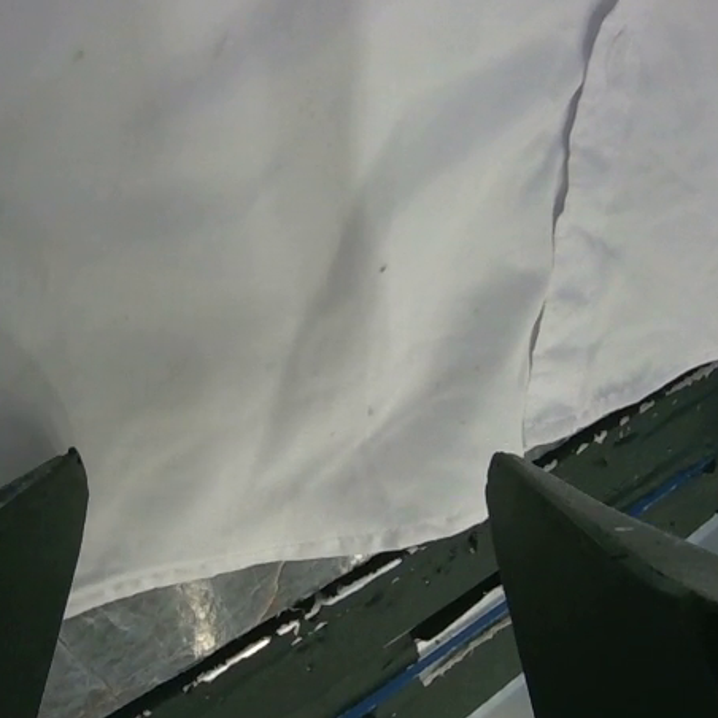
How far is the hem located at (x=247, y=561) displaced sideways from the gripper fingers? 1.2 centimetres left.
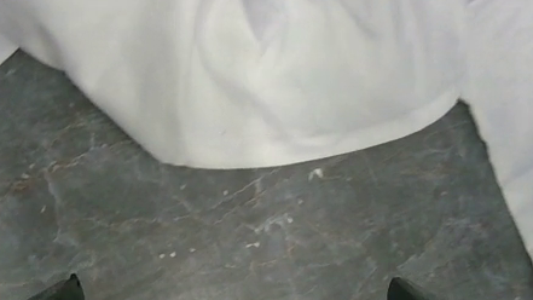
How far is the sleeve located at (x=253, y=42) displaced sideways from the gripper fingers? 1.1 centimetres right.
